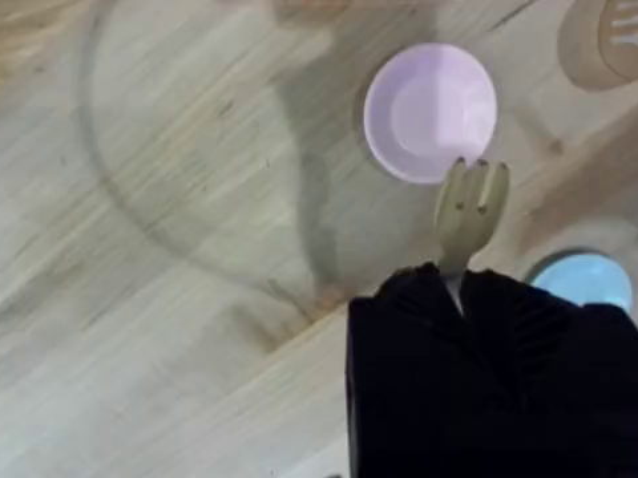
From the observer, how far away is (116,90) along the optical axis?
28.3 cm

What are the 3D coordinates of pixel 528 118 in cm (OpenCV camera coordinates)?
(13.0, -7.5, 29.6)

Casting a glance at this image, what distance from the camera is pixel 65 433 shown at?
0.358 meters

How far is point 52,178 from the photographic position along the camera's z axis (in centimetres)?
29.8

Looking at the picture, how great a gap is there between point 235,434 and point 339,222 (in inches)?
7.17

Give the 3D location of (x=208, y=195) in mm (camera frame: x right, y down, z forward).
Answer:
(-69, -27, 305)

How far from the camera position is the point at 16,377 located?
34.1 cm

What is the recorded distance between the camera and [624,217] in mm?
320

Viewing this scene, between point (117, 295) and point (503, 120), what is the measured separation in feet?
0.890

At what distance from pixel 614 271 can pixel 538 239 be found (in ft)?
0.187

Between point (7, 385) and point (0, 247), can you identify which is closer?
point (0, 247)

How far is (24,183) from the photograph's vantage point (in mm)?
298

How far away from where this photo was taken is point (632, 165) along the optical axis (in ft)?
1.011

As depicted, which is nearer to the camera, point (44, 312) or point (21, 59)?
point (21, 59)

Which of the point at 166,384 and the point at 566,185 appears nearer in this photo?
the point at 566,185

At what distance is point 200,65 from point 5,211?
14.9cm

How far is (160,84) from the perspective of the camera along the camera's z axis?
28.3 cm
